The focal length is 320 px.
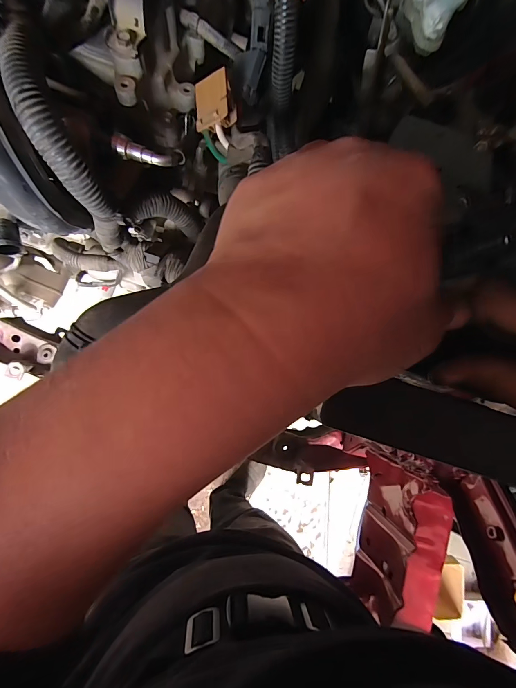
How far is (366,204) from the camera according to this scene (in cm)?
11.3

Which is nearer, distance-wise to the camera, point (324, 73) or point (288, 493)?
point (324, 73)

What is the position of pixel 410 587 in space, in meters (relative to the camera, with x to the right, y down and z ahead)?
(0.209, 0.334, 0.439)

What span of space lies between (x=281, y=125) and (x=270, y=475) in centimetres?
126.9

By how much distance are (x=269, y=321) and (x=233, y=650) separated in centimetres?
25.6

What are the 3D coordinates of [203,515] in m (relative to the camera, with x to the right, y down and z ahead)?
(-0.219, 0.681, 1.272)

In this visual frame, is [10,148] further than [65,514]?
Yes

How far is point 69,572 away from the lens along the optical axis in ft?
0.318

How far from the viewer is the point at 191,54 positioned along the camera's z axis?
29.2cm

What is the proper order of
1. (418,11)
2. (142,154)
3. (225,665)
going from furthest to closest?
(418,11) → (142,154) → (225,665)

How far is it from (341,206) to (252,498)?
1.379 metres

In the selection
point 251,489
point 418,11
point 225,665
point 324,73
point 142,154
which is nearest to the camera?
point 225,665

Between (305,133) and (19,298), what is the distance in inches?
22.01

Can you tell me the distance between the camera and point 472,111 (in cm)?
43.2

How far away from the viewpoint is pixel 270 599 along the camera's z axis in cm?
28.0

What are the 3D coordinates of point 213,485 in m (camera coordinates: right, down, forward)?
(-0.180, 0.574, 1.295)

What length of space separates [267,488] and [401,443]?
4.102 feet

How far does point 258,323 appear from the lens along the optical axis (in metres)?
0.097

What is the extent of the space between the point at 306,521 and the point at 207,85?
1.441 m

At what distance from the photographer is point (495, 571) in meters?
0.278

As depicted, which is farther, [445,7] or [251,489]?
[251,489]

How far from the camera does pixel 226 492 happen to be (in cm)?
111.8

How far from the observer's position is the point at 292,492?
1323 mm
